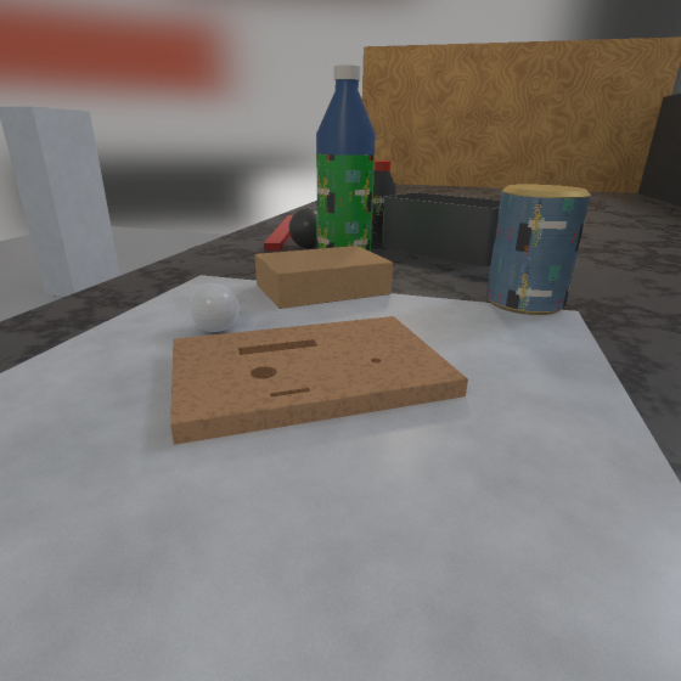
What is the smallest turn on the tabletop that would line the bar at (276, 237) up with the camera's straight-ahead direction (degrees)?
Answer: 1°
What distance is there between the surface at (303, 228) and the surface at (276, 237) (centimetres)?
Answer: 6.8cm
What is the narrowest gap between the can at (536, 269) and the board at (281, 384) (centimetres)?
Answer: 12.1cm
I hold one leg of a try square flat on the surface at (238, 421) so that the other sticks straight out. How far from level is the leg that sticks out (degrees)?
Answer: 0°
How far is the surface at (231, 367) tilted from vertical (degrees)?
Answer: 90°
